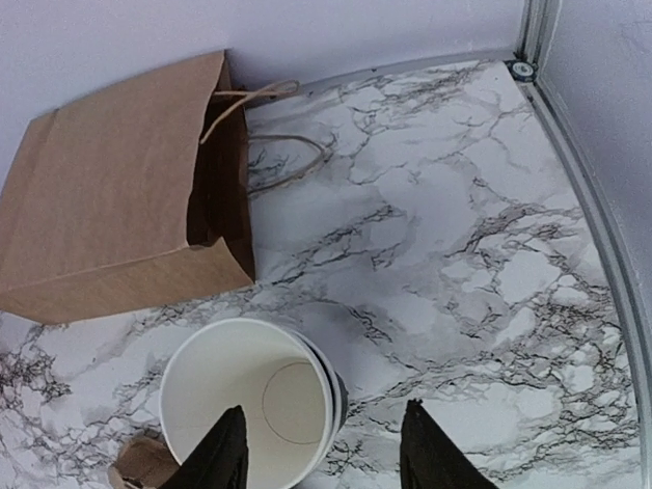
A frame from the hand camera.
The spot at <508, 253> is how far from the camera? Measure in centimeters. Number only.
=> 27.4
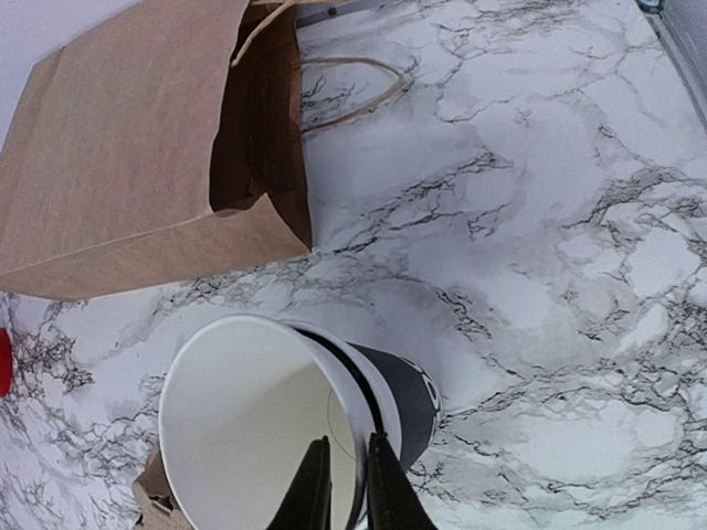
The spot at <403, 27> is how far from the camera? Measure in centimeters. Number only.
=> 27.8
